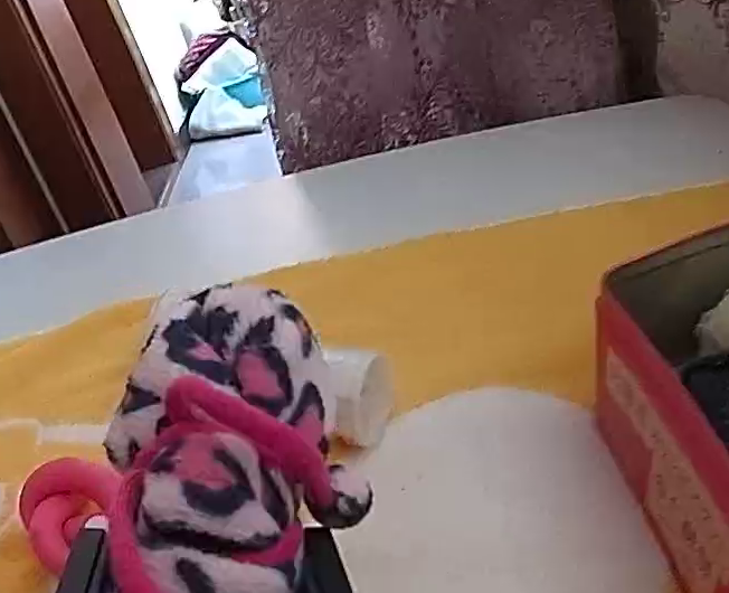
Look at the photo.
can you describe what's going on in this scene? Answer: a pink and black leopard-print plush is right up close at the gripper, above a table with a yellow and white cloth on it. an open red box sits off to the right and a whitish cylinder is behind the plush. further back there's purple patterned fabric and some brown wood by a bright opening.
The red tin near 718,527 or the pink leopard-print plush near 215,505, which one's closer? Answer: The pink leopard-print plush.
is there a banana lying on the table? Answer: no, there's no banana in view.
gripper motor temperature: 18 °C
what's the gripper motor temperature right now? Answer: 18 °c
how far away is point 59,50 from the camera in this shot Answer: 54.6 in.
Going by depth from the camera, is point 382,471 the nearer one relative to point 513,577? Answer: No.
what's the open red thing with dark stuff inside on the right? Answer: it's an open red tin box, partly cut off by the edge of the photo.
